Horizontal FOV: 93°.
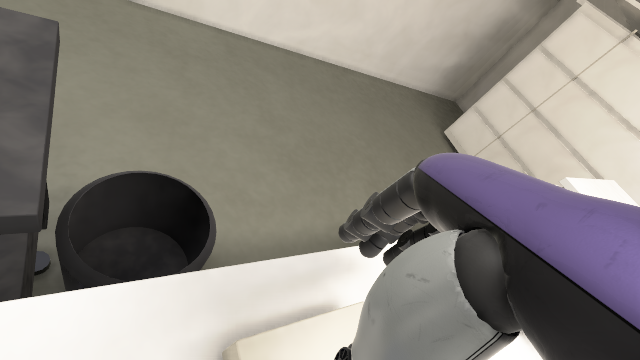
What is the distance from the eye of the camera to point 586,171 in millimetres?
2030

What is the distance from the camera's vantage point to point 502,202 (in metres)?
0.119

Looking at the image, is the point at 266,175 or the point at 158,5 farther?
the point at 158,5

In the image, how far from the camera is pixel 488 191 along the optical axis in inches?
5.10

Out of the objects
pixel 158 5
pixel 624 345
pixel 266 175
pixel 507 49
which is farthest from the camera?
pixel 507 49

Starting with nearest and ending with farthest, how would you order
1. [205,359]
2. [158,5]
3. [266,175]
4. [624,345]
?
[624,345], [205,359], [266,175], [158,5]

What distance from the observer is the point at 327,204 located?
1.554 m

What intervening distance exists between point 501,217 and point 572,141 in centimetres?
258.7

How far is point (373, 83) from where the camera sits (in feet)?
9.246

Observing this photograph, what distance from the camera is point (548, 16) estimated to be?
9.937ft

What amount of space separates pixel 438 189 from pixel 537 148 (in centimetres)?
260.0

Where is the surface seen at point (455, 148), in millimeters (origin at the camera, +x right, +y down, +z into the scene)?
(1265, -294, 2876)

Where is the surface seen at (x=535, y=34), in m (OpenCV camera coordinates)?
(2.180, -1.472, 3.115)

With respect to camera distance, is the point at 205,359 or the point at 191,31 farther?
the point at 191,31

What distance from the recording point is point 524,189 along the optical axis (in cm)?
11.8

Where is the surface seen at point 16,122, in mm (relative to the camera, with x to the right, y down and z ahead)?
(-322, -61, 327)

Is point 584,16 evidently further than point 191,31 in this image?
Yes

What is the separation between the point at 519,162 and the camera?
7.729 feet

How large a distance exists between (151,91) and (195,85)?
0.233 meters

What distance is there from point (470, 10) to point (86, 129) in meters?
2.944

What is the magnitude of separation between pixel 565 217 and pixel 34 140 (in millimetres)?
445

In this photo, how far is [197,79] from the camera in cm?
162.6

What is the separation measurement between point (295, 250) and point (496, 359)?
933 millimetres
